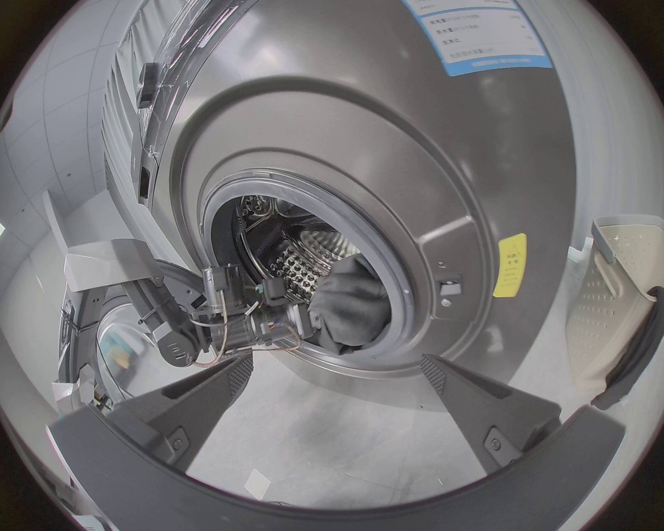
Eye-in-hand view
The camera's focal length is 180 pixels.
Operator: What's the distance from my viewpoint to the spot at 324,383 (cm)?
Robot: The depth is 50.2 cm.
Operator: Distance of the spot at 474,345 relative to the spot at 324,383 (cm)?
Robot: Around 48.0 cm, point to point.
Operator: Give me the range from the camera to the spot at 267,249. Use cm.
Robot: That's 52.2 cm.
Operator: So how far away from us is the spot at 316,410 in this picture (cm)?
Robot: 50.3 cm or so.
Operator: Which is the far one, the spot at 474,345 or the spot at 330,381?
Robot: The spot at 330,381 lies farther out.
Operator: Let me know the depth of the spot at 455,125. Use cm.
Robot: The camera is 6.6 cm from the spot at 455,125.
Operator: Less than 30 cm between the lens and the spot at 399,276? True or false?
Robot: True.
